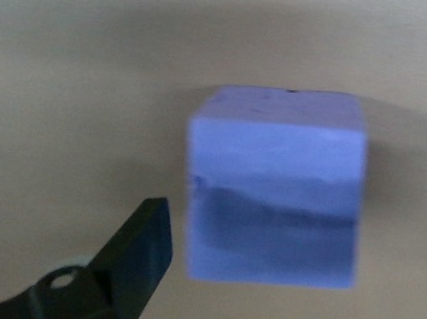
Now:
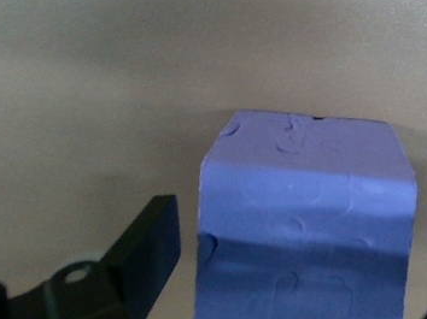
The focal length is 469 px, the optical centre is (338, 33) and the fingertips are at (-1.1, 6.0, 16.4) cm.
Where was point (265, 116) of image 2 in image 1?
[247, 89]
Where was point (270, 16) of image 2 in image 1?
[253, 13]
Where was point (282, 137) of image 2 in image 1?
[259, 103]
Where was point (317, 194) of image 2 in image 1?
[284, 141]
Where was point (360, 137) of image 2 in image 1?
[327, 105]
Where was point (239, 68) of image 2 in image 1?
[226, 58]
